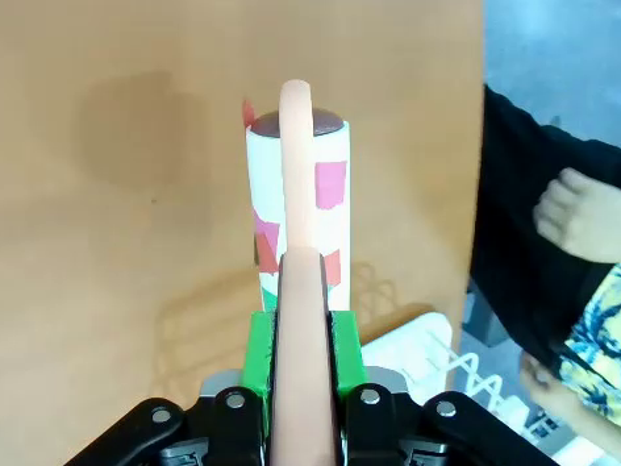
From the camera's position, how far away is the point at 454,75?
1.064ft

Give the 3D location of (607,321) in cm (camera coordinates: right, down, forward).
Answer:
(37.6, 11.6, 51.9)

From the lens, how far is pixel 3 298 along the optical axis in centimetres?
25.3

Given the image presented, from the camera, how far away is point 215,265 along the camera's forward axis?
12.34 inches

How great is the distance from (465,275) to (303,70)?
0.28 meters

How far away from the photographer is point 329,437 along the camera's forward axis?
0.339 feet

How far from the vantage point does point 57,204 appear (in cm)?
24.3

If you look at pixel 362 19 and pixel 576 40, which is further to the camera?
pixel 576 40

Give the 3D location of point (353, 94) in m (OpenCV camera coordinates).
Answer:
(0.028, -0.088, 0.295)

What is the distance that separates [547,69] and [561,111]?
23.0 centimetres

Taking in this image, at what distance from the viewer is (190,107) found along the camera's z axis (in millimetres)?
253

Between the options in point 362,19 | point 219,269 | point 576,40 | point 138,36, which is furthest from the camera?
point 576,40

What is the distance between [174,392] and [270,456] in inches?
11.24

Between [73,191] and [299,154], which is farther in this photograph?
[73,191]

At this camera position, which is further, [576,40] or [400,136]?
[576,40]

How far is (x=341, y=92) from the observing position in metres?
0.29

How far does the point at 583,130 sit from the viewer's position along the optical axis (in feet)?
6.10

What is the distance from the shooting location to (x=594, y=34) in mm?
1609

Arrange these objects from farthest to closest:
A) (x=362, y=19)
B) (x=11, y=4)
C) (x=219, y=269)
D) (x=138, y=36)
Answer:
1. (x=219, y=269)
2. (x=362, y=19)
3. (x=138, y=36)
4. (x=11, y=4)

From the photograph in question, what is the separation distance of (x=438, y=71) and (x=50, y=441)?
417 mm

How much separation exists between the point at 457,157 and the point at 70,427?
1.240ft

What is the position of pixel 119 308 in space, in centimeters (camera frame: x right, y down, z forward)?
(-12.6, 5.1, 29.6)

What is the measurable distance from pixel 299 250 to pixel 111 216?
0.493 ft
